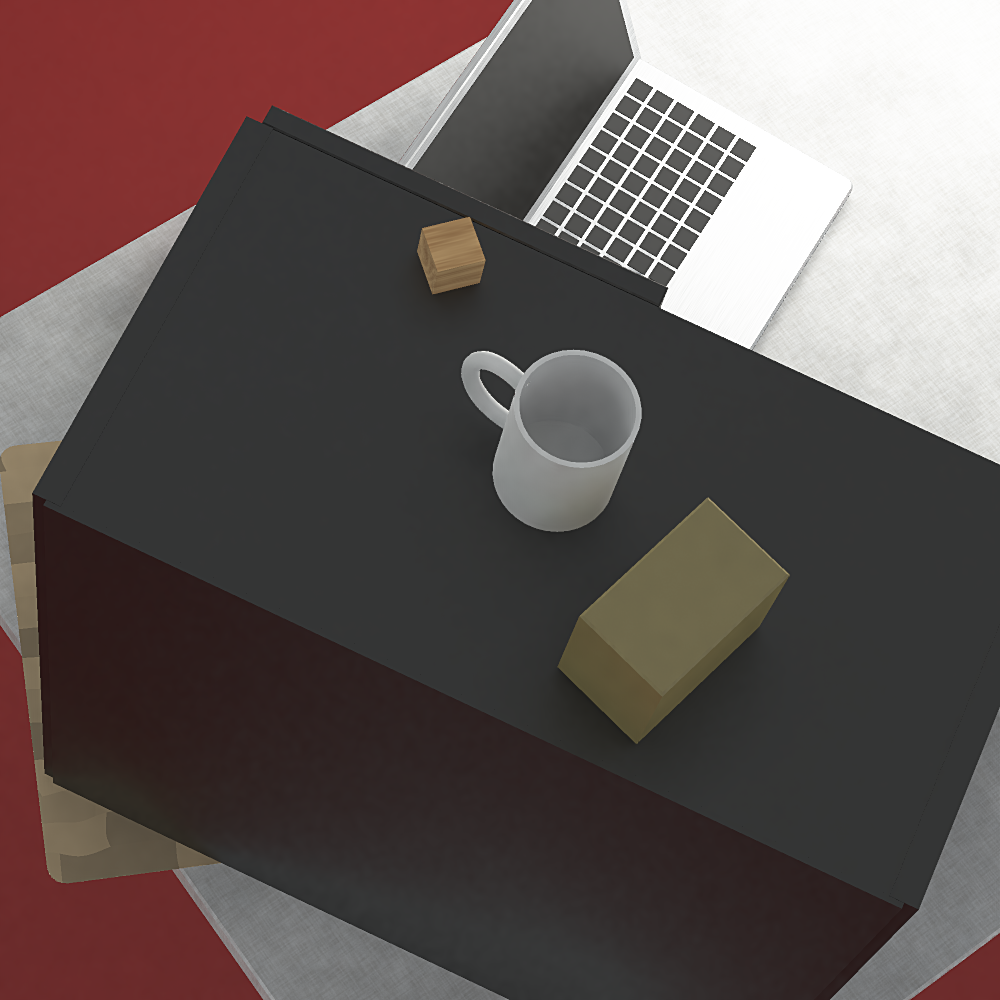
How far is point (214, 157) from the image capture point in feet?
10.009

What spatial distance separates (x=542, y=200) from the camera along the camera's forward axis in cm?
234.6

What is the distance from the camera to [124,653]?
1819 mm

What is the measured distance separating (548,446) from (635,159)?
2.335ft

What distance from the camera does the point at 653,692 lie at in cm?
157.8

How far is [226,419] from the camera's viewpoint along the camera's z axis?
169.1 cm

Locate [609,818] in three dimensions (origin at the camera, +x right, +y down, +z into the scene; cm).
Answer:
(6.2, 18.0, 170.5)

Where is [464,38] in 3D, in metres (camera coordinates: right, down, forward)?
(-0.037, -0.480, 3.141)

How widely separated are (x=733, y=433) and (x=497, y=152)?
1.935 feet

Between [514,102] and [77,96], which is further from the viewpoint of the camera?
[77,96]

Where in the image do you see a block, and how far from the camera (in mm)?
[451,255], 1716 mm

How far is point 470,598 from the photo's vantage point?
1.669 metres

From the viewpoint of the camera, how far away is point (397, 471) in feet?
5.552

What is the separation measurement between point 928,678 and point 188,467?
1.407 ft

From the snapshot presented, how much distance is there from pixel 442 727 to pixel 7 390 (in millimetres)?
677

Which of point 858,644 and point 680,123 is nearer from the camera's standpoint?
point 858,644

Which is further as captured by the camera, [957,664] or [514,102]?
[514,102]

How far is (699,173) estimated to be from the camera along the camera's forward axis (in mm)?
2373
